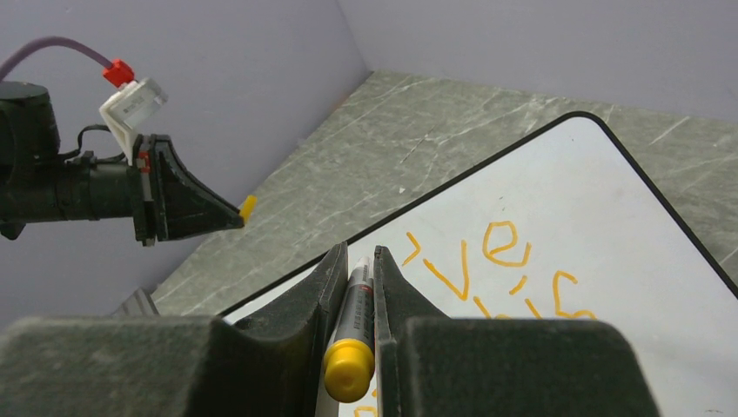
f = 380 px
In this image, the depth of the surface at (62, 90) is roughly 58 cm.
In this image, the depth of the grey marker seen at (355, 304) is roughly 10 cm.
In this image, the depth of the letters seen at (499, 244) is roughly 33 cm.
In this image, the depth of the board seen at (609, 218) is roughly 32 cm.
In this image, the depth of the surface at (182, 40) is roughly 66 cm.
In this image, the depth of the surface at (491, 119) is roughly 65 cm.
